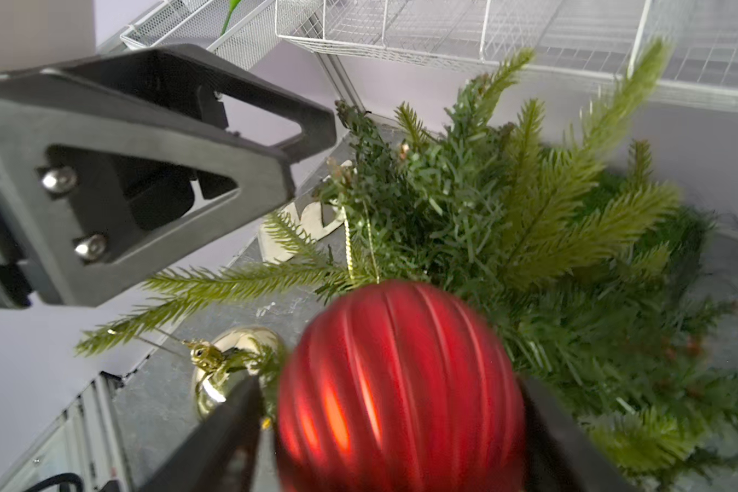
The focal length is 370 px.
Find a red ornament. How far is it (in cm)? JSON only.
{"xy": [400, 443], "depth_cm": 6.3}
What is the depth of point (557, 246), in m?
0.178
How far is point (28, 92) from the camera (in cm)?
10.0
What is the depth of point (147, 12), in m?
0.570
